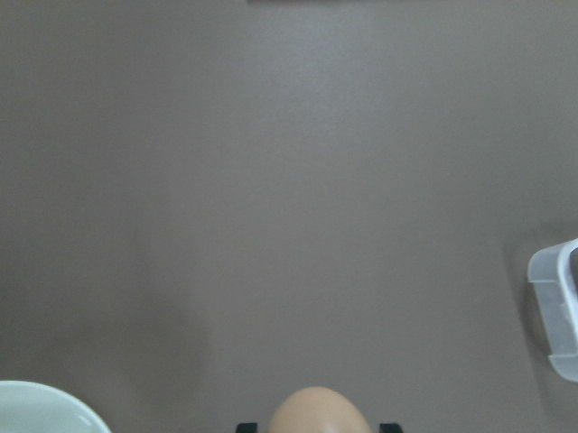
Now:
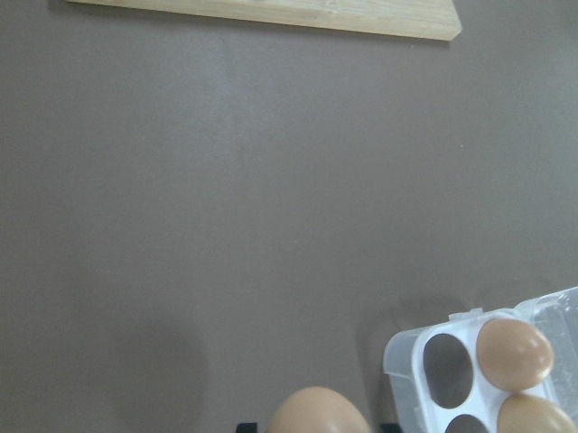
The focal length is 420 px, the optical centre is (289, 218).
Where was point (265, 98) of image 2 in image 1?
[446, 36]
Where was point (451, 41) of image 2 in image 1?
out of view
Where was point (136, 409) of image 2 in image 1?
[384, 273]
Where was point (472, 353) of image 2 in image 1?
out of view
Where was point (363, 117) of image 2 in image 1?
[531, 42]
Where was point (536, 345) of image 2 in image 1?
out of view
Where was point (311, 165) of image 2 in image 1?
[490, 89]
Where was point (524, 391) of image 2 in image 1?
out of view
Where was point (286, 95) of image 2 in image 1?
[462, 31]
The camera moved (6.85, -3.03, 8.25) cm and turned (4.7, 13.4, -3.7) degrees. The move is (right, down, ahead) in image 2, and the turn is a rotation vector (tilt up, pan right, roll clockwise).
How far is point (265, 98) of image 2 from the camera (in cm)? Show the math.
Same point in image 1: (446, 36)
Lens distortion: small
Without the rotation = (446, 36) rotated by (-4.7, -13.4, 3.7) degrees = (348, 91)
Parallax in x = 348 - 265 = 83 px
Pixels from centre = 348 - 289 = 59 px
Depth = (focal length * move right - pixels from centre * move ahead) / parallax = (420 * 6.85 - 59 * 8.25) / 83 = (2877 - 486.75) / 83 = 2390.25 / 83 = 28.8 cm
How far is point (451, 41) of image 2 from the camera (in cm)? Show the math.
Same point in image 1: out of view, so can't triangulate
Estimated depth: about 40.2 cm
